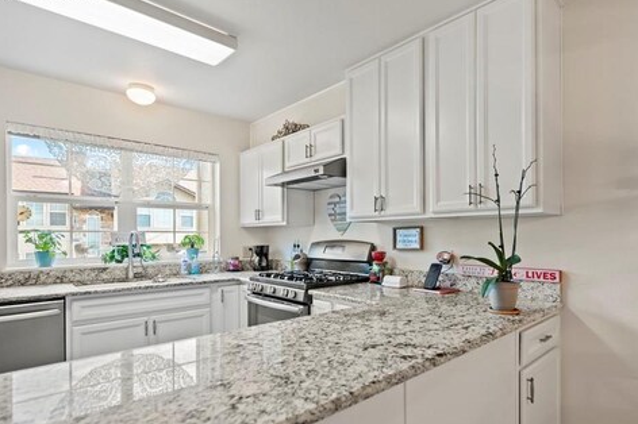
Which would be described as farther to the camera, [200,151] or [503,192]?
[200,151]

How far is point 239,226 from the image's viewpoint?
4150 mm

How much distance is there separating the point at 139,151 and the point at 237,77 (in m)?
1.29

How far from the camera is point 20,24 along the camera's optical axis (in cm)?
243

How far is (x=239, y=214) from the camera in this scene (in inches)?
163

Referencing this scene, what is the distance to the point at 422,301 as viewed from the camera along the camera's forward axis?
5.87ft

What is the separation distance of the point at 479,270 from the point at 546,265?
387mm

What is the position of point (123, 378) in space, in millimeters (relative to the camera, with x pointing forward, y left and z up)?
(858, 446, -391)

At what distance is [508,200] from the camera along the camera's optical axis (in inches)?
67.0

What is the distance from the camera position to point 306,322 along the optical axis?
135 centimetres

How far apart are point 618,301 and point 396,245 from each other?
1.39m

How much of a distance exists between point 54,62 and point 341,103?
6.95 feet

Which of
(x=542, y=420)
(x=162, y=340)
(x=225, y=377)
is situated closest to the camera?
(x=225, y=377)

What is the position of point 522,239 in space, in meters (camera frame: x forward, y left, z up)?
(1.93, -1.18, -0.16)

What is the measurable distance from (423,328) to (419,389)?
1.02ft

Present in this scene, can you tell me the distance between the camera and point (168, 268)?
3.62 metres

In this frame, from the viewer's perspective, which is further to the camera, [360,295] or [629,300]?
[360,295]

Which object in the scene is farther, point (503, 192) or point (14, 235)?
point (14, 235)

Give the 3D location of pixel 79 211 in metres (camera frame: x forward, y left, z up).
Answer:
(3.41, 2.07, -0.02)

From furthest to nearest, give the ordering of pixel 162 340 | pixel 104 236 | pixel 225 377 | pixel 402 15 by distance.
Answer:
pixel 104 236
pixel 162 340
pixel 402 15
pixel 225 377

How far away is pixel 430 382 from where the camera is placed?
0.99 meters

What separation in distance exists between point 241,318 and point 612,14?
3.34 m

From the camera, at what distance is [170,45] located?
2473 millimetres
